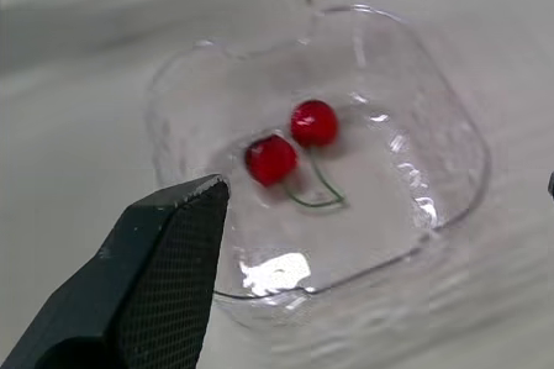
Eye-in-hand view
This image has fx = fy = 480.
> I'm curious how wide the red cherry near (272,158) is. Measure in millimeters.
28 millimeters
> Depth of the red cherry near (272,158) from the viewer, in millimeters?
283 millimeters
